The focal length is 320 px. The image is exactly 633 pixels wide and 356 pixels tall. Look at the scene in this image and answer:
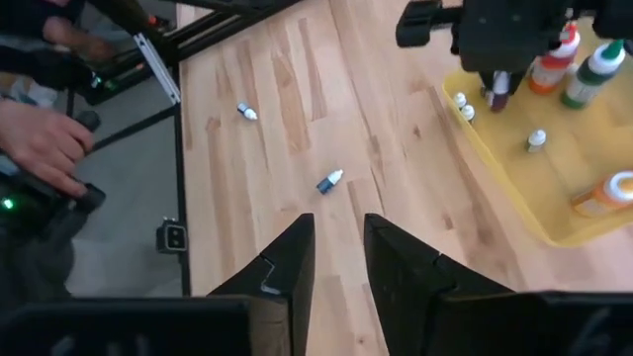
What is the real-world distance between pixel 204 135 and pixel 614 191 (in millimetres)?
634

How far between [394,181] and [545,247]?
8.20 inches

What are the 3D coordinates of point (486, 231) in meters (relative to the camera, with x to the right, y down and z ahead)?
(0.230, 0.075, 0.428)

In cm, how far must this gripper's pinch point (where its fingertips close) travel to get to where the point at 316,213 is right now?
41.8

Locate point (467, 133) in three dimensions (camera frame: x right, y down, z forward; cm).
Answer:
(21.8, -5.9, 45.7)

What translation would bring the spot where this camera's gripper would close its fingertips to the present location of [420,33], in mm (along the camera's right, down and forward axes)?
(87, -149, 184)

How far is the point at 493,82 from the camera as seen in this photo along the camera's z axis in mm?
322

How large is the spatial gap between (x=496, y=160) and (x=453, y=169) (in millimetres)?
56

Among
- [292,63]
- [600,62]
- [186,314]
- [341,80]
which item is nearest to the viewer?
[186,314]

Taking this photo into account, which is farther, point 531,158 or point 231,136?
point 231,136

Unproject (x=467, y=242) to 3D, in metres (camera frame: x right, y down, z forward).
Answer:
(0.207, 0.091, 0.433)

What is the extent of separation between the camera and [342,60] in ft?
1.935

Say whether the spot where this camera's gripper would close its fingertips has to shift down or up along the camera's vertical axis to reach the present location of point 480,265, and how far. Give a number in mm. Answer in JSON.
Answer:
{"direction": "down", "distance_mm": 100}

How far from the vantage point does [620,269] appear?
0.367 metres

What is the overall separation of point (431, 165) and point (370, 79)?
187mm

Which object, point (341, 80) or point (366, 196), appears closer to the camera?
point (366, 196)

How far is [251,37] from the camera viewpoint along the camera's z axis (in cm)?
69.4

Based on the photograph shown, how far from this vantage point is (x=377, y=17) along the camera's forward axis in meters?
0.588

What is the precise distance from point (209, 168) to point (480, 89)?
1.611 ft

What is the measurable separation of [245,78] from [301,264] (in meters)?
0.648

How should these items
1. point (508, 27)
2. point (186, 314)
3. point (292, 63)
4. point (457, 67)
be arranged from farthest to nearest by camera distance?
point (292, 63)
point (457, 67)
point (508, 27)
point (186, 314)

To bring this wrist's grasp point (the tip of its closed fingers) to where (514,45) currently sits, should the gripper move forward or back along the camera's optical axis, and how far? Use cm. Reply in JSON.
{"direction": "forward", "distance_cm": 10.3}

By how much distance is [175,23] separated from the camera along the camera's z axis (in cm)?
79.6

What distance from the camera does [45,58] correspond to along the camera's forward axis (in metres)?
0.687

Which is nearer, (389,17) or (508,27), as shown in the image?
(508,27)

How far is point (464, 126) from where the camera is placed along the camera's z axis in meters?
0.445

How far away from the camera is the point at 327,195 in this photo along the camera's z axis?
20.72 inches
